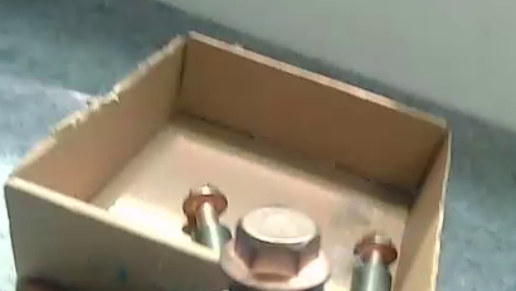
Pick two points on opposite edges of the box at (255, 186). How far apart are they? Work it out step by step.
Actual size ≈ 17.1 cm
Endpoints: (22, 162), (442, 206)
Size in the image = √((442 - 22)² + (206 - 162)²) = 422 px
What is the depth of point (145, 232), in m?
0.191
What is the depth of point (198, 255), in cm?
19.0
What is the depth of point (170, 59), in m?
0.299
